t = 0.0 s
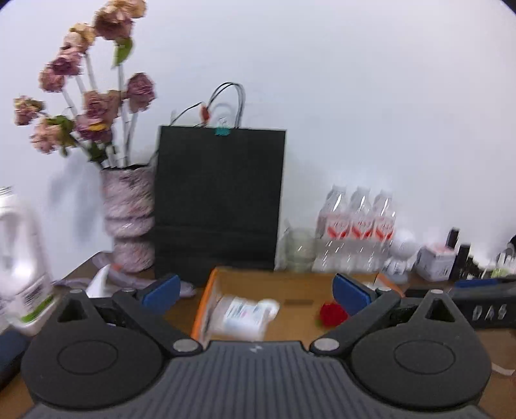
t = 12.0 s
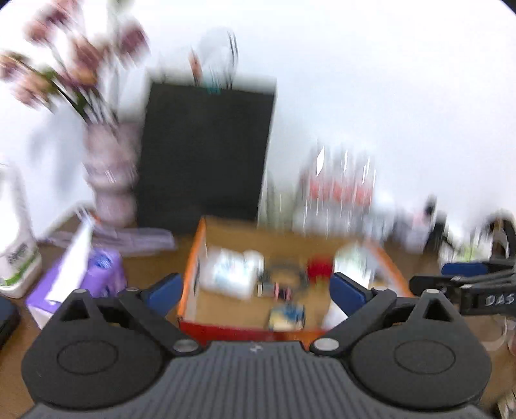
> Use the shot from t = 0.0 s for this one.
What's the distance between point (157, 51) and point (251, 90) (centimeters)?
I get 26.2 cm.
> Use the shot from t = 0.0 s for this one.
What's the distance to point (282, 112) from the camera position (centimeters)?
49.8 cm or so.
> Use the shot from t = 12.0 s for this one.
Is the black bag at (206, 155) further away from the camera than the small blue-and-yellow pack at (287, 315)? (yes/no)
Yes.
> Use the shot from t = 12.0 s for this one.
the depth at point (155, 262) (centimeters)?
I'd estimate 39.4 cm.
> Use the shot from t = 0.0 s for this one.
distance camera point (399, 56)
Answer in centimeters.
Estimated at 43.7 cm.
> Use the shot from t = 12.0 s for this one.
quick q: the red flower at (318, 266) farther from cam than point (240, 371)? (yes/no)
Yes.
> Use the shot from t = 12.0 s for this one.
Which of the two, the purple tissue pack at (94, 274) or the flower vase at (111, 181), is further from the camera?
The flower vase, I'd say.
